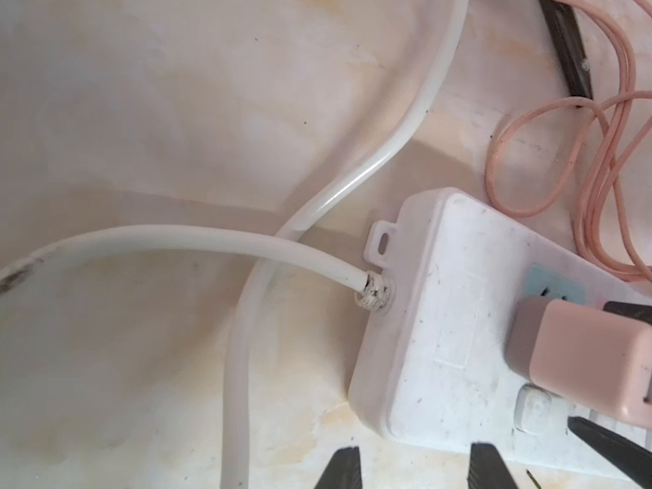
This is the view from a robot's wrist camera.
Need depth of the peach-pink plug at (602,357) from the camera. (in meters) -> 0.103 m
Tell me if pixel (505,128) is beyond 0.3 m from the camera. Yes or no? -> no
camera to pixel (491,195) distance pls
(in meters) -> 0.171 m
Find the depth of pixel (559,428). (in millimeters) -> 145 mm
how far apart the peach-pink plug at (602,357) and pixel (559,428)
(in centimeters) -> 5.7 cm
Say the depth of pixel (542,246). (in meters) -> 0.145 m
